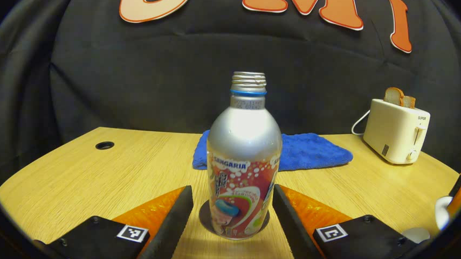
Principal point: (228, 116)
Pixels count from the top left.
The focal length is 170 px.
position of the bottle wrt camera, x right, y down, z forward, units cm? (0.9, 1.5, 10.6)
